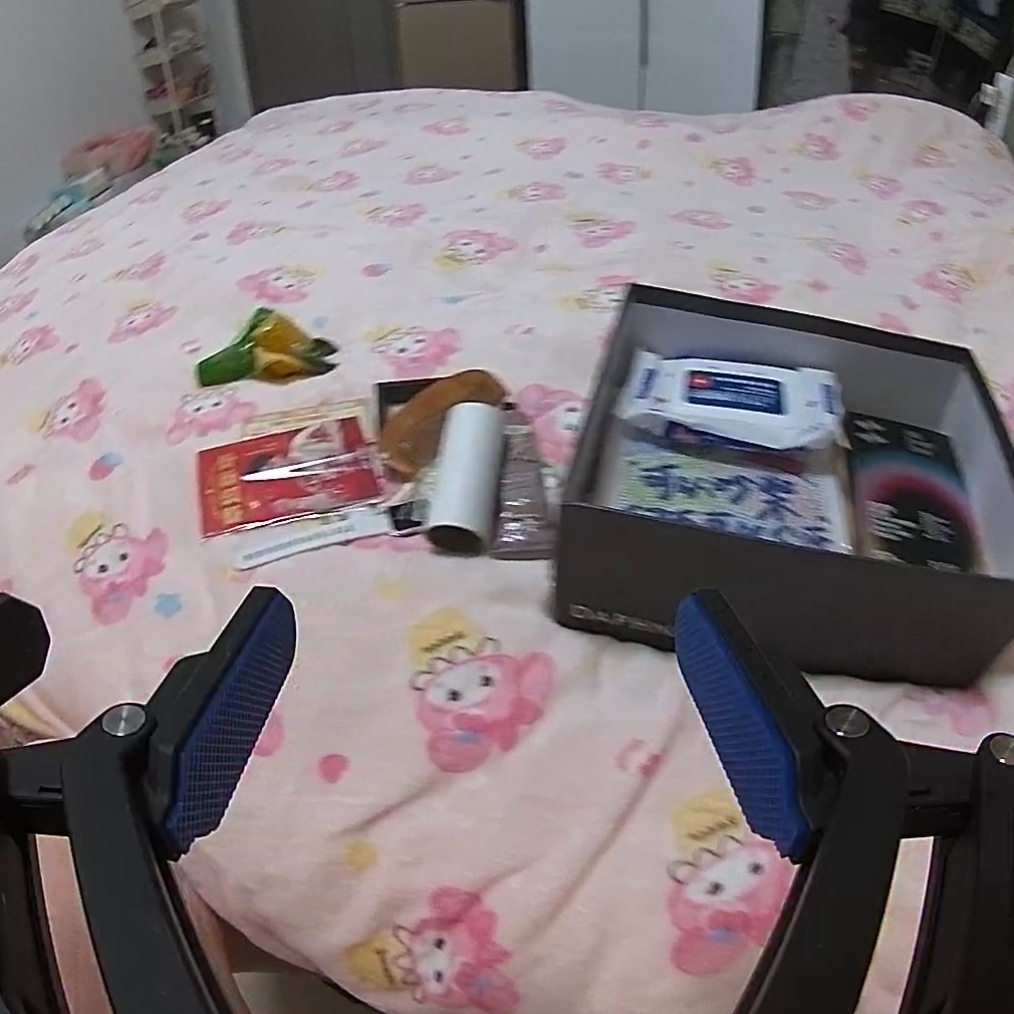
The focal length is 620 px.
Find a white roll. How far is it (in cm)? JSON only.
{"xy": [461, 515], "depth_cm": 38.9}
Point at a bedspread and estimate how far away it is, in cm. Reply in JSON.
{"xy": [483, 819], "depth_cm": 27.1}
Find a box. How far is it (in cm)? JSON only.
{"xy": [851, 614], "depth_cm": 27.7}
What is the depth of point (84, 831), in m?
0.05
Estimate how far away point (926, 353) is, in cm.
39.7
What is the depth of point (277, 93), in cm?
267.0
